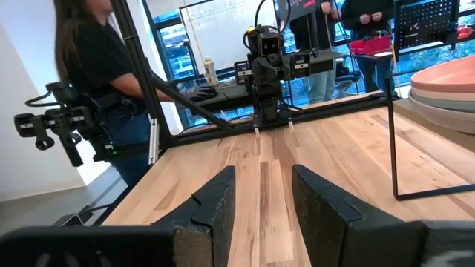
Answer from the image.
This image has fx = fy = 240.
Operator: Measure how far the pink plate at pixel 449,77 is from the gripper's fingertips. (in cm)
Robot: ~29.8 centimeters
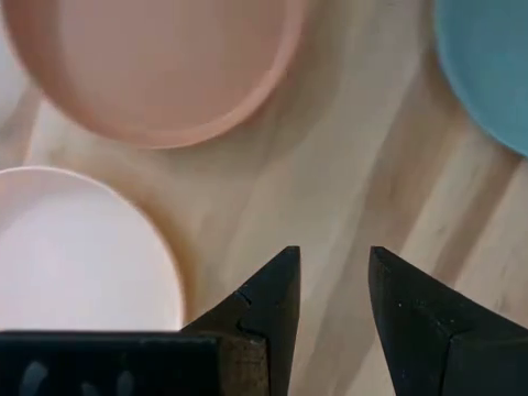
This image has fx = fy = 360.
Operator: Measure how far the pale pink plate at pixel 64,263 is from the gripper's fingertips. (in cm)
Robot: ~24.0 centimeters
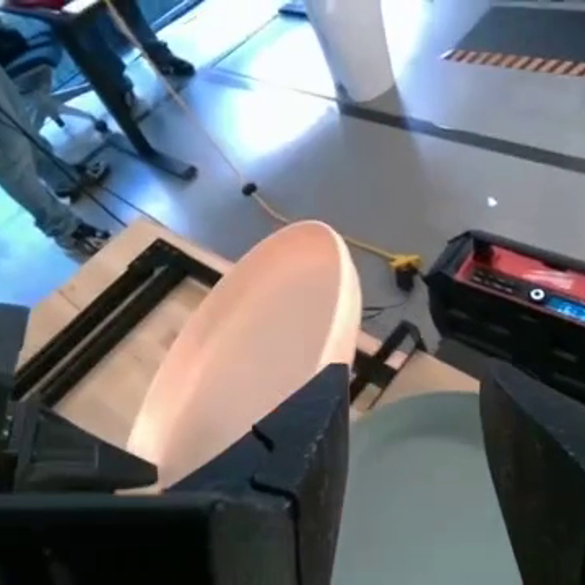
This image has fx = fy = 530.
Operator: Measure how far the pale pink plate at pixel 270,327 is from the gripper's fingertips. (in cm)
Robot: ~20.4 centimeters
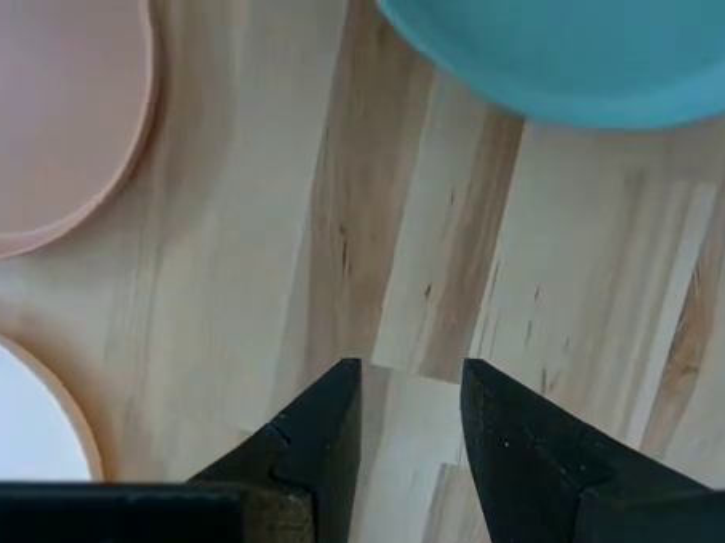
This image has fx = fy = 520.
Operator: Measure how far the pale pink plate at pixel 7,82 is from the gripper's fingertips. (in cm)
Robot: ~25.9 centimeters
